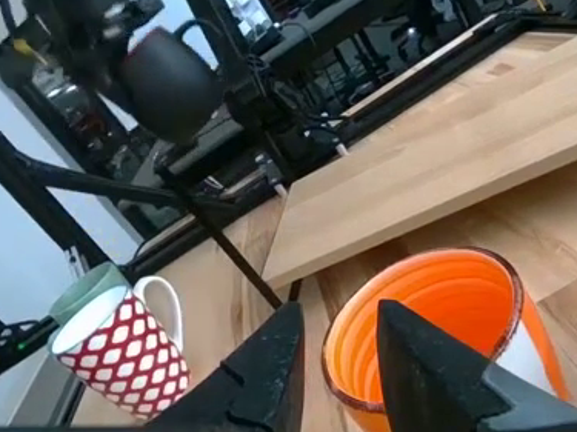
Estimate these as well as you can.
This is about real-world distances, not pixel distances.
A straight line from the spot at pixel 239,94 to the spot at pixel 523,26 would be 16.6 inches long.
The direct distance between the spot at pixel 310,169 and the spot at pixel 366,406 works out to 22.9 inches.
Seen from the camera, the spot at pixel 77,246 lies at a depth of 30.1 inches.
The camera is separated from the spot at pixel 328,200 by 20.0 inches.
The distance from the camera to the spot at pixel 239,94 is 26.9 inches.
